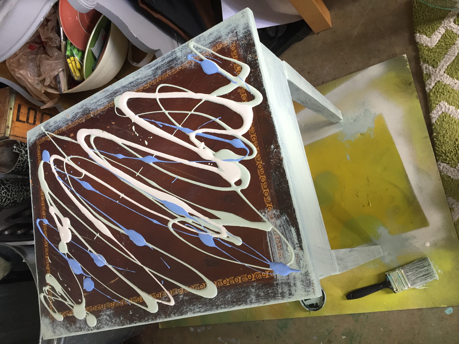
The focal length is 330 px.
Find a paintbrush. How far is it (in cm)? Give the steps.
Position in the image: (400, 279)
Opposite edges: (345, 297), (434, 268)
Size in the image = sqrt((434 - 345)**2 + (297 - 268)**2) = 94 px
Actual size ~ 18.2 cm
Depth = focal length * actual size / size in the image = 330 * 18.2 / 94 = 63.9 cm
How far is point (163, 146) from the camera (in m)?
0.50
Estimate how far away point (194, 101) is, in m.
0.48
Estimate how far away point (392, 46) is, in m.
0.74
